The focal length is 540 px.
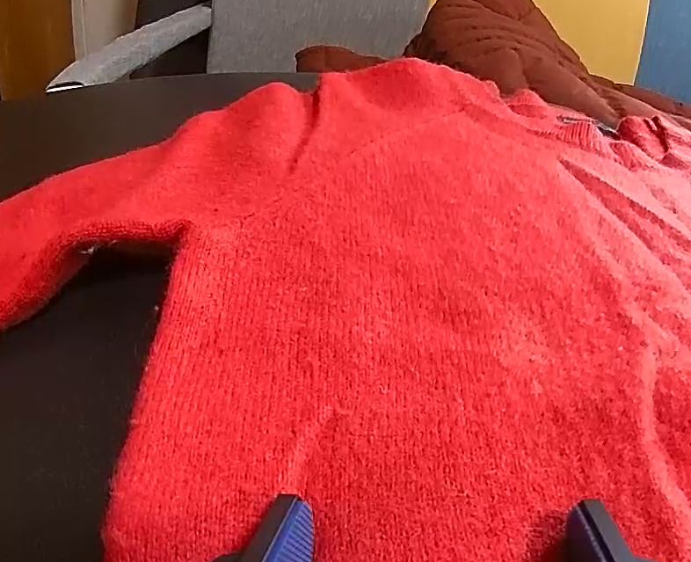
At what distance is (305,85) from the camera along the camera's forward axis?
39.8cm

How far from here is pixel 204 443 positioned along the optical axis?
128mm

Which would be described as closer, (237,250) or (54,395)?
(54,395)

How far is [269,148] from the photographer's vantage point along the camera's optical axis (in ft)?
0.830

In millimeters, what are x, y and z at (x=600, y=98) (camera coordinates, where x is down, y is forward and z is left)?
(-222, 555, -284)

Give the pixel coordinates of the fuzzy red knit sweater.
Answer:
(495, 349)

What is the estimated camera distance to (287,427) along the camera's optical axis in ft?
0.437

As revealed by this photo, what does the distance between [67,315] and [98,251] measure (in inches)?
1.63

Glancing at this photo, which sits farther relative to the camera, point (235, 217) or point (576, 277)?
point (235, 217)

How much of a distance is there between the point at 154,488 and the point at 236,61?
926mm

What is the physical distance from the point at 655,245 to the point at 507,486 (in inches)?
5.66

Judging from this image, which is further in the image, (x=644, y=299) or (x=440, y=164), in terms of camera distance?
(x=440, y=164)

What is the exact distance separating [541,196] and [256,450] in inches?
6.62

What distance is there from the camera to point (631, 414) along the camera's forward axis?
127mm

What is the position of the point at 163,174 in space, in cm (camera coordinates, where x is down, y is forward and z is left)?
(-4.9, 23.3, 8.2)

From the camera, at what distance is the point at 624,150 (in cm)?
29.2

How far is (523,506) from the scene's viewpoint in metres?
0.111

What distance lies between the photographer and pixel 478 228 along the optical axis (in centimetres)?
20.5
